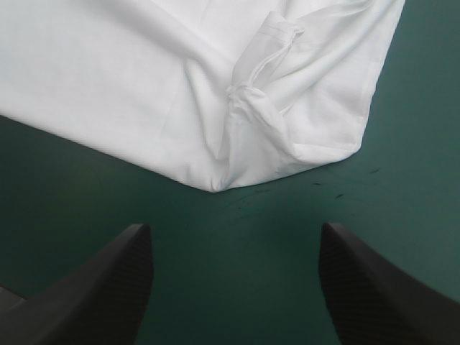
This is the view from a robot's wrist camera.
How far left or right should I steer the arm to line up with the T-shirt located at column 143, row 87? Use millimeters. 80 millimeters to the left
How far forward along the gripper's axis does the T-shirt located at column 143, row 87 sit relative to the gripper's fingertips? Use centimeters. 21.9 centimeters
